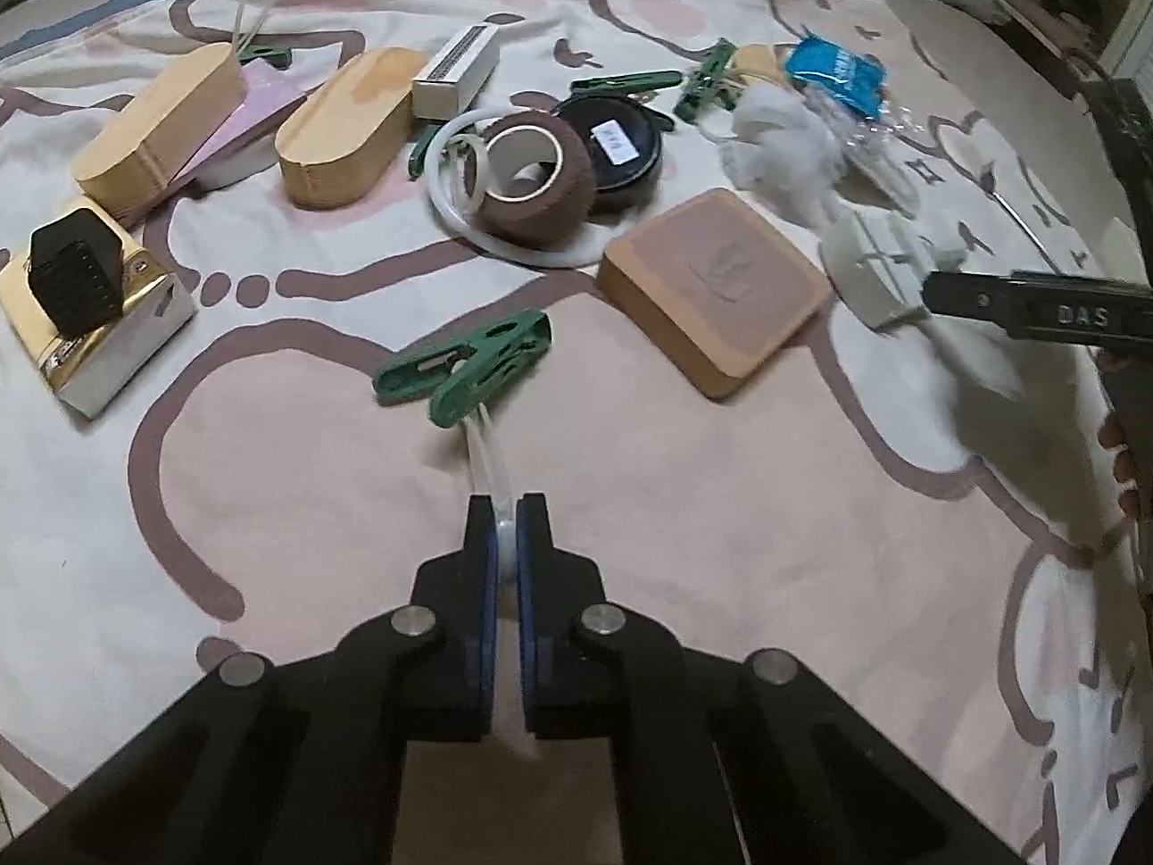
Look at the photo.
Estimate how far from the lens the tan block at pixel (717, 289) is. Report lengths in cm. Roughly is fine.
about 17 centimeters

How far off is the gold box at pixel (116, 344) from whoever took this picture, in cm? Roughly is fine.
about 14 centimeters

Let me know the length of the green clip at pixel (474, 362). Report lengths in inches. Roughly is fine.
about 2 inches

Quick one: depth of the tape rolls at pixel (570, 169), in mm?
about 162 millimeters

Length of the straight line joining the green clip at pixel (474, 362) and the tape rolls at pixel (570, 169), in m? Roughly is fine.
about 0.07 meters

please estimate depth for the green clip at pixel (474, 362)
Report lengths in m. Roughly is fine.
about 0.15 meters

